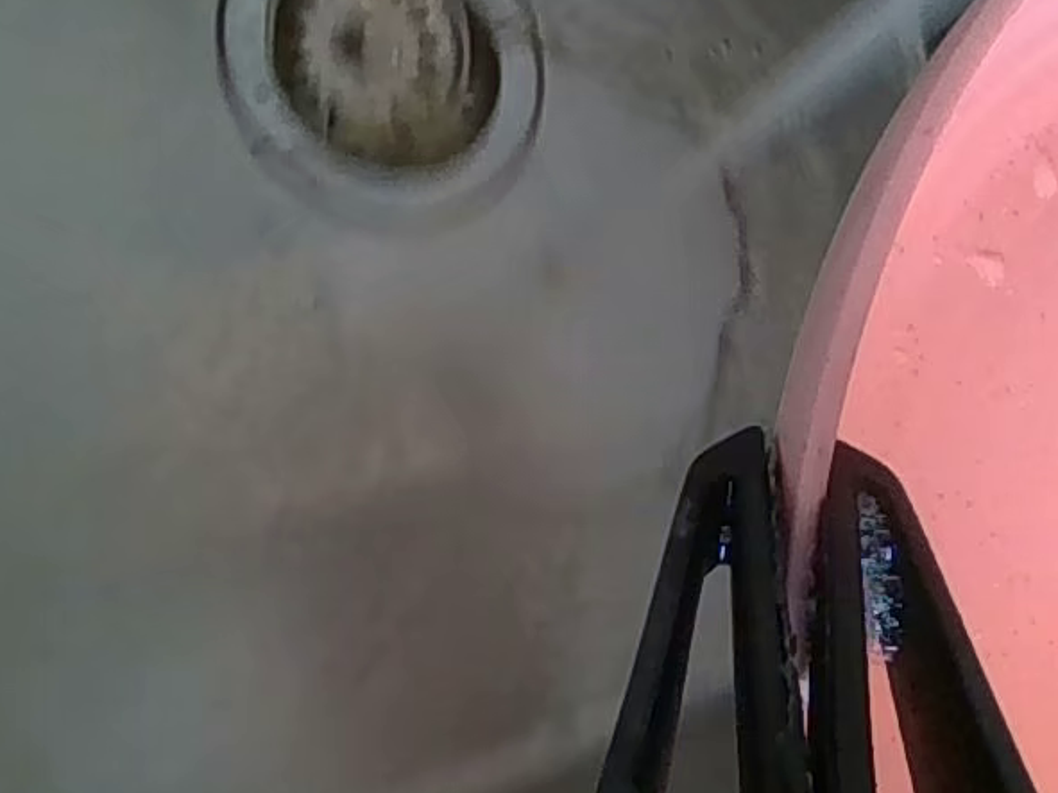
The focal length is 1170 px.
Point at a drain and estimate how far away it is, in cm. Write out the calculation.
Location: (378, 42)
Opposite edges: (225, 74), (532, 23)
Apparent span = sqrt((532 - 225)**2 + (74 - 23)**2) = 311 px
Physical span ~ 11.6 cm
Distance = focal length * physical span / apparent span = 1170 * 11.6 / 311 = 43.6 cm
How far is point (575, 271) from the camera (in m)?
0.458
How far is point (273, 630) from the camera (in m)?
0.406
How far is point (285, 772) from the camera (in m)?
0.409
